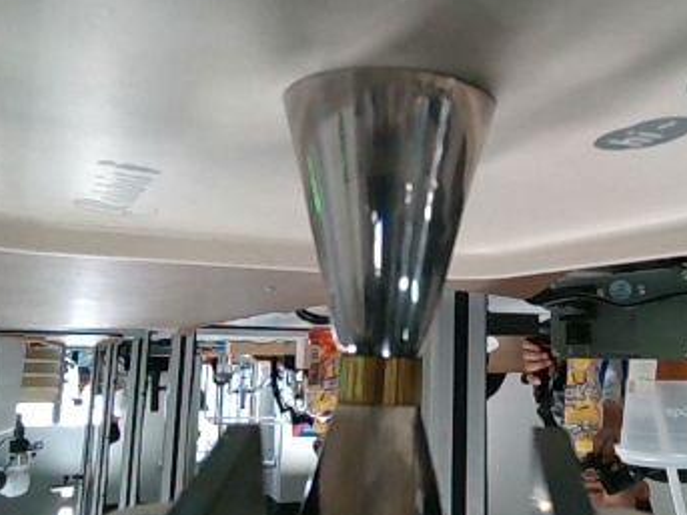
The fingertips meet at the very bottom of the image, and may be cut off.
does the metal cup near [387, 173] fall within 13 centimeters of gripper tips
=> Yep
